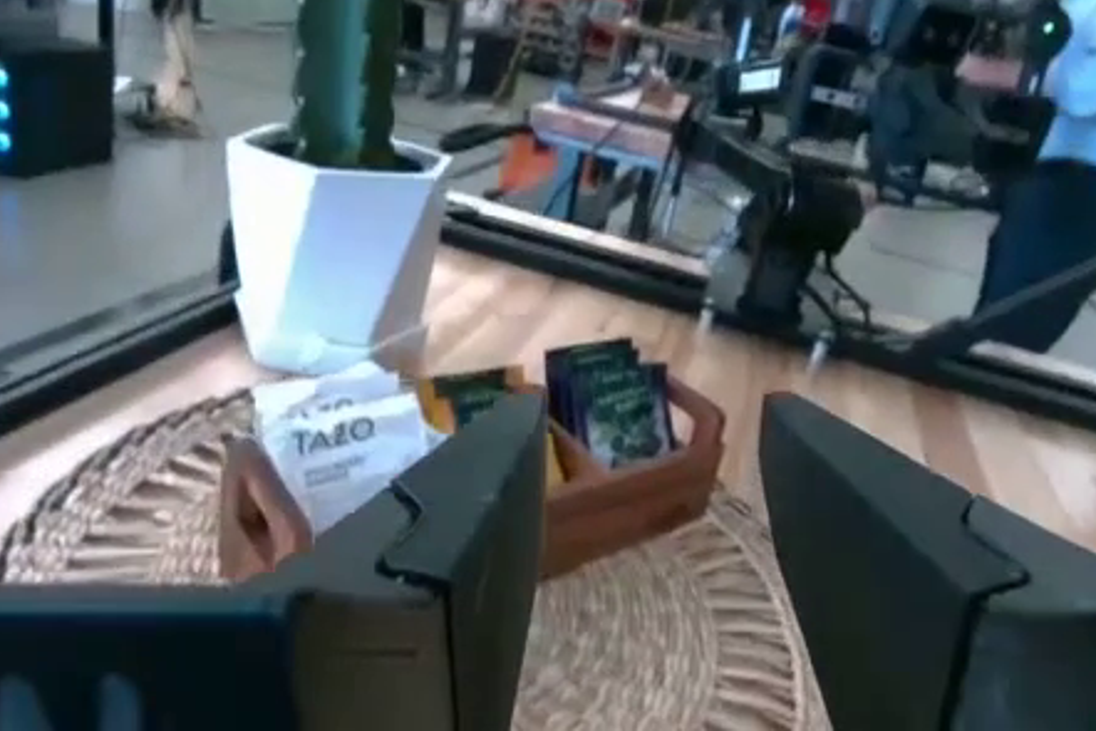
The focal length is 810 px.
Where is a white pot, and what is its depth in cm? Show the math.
Location: (335, 226)
Edges: (236, 242), (430, 269)
Span in pixels = √((430 − 236)² + (269 − 242)²) = 196 px
Real span ≈ 12.4 cm
Depth = focal length × real span ÷ span in pixels = 810 × 12.4 ÷ 196 = 51.2 cm
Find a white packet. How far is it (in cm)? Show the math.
Location: (340, 449)
Edges: (287, 483), (418, 403)
Span in pixels = √((418 − 287)² + (483 − 403)²) = 153 px
Real span ≈ 6.5 cm
Depth = focal length × real span ÷ span in pixels = 810 × 6.5 ÷ 153 = 34.4 cm
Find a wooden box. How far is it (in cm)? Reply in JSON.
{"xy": [611, 509], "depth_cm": 39.5}
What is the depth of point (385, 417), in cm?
34.3
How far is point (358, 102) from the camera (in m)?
0.503
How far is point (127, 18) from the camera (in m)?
4.488
